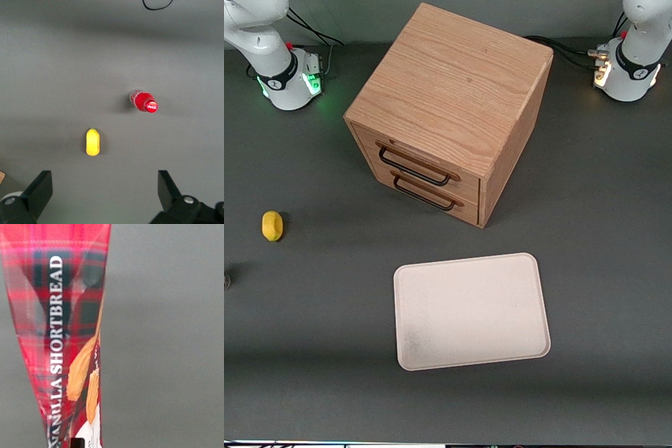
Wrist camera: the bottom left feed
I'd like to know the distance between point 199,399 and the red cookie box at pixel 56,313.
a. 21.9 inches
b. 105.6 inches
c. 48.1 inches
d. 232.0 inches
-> a
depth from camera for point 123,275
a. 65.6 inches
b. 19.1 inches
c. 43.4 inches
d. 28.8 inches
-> b
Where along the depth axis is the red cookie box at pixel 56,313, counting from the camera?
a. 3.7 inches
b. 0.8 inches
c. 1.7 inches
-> a
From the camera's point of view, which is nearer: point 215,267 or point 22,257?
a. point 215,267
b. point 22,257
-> b
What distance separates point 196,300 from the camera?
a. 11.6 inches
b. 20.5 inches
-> b
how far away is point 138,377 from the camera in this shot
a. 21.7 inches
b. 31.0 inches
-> a
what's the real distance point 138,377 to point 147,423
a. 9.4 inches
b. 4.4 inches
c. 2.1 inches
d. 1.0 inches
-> b
